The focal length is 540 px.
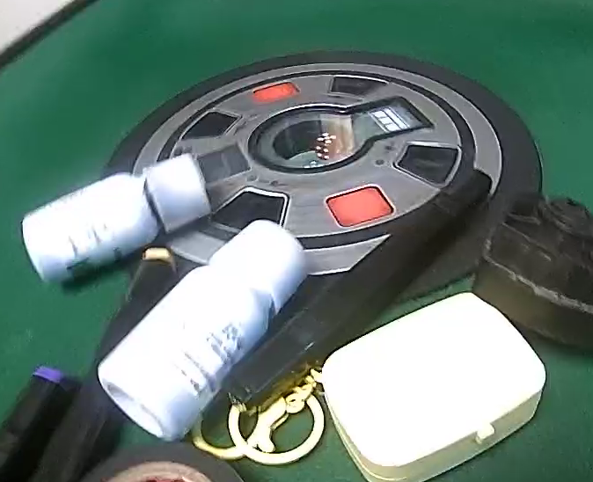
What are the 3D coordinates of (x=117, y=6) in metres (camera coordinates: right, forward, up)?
(-0.186, 0.553, 0.277)

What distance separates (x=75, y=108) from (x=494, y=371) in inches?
12.99

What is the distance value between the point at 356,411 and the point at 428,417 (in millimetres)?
20

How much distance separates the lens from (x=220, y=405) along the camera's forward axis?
16.5cm

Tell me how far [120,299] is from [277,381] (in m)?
0.088

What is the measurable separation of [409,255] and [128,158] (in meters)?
0.172

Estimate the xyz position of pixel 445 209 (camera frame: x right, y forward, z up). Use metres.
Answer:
(0.058, 0.207, 0.014)

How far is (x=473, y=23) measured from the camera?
0.376m

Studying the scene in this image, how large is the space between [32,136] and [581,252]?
335 millimetres

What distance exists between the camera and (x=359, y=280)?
0.182 m

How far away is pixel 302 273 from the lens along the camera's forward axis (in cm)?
18.2

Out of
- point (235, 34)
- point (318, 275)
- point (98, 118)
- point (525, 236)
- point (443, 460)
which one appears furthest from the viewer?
point (235, 34)

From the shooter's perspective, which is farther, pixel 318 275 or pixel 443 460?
pixel 318 275

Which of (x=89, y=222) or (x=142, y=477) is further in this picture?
(x=89, y=222)

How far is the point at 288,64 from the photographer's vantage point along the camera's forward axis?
13.55 inches

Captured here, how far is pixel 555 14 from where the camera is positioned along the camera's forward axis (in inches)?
15.47

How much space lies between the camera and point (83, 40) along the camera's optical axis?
1.582ft

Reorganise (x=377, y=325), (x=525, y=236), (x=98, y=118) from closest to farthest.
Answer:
(x=525, y=236) → (x=377, y=325) → (x=98, y=118)

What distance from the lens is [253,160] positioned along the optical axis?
0.265 metres

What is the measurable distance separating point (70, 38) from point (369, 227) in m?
0.436

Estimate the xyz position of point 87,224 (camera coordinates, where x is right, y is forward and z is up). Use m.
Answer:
(-0.083, 0.206, 0.009)

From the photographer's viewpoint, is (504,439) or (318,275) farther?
(318,275)

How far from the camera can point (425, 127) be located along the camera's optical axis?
268 mm
